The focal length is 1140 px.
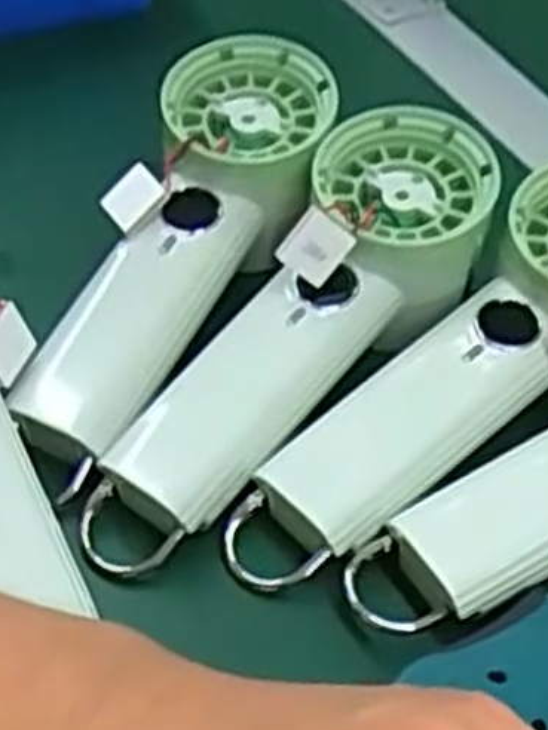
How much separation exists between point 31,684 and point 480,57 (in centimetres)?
47.5

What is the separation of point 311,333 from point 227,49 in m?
0.117

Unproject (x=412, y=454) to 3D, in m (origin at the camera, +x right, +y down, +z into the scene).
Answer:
(0.044, 0.029, 0.369)

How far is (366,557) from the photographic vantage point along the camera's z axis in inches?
14.17

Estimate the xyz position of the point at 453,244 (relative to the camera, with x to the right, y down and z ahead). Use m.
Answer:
(0.060, -0.039, 0.404)

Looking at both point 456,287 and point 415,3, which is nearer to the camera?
point 456,287

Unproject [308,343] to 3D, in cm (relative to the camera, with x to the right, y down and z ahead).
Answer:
(1.1, -0.6, 39.0)

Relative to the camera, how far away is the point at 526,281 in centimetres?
40.2

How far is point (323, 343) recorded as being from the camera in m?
0.389

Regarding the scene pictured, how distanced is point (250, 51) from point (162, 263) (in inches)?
3.56

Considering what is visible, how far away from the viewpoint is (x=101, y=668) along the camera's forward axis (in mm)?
237

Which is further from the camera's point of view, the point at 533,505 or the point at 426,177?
the point at 426,177

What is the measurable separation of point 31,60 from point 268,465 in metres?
0.270

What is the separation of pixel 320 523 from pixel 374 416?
1.85 inches

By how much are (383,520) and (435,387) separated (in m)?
0.049

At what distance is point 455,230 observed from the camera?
1.327ft

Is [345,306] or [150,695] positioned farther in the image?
[345,306]

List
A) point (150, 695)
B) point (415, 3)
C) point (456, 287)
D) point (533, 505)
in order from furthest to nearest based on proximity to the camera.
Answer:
point (415, 3) → point (456, 287) → point (533, 505) → point (150, 695)

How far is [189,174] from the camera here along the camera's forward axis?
1.370 ft

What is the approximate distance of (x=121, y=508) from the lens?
375 mm

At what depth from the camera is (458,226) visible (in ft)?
1.339

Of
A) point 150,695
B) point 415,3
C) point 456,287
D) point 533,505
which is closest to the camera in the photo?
point 150,695

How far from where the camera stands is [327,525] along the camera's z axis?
0.353 metres
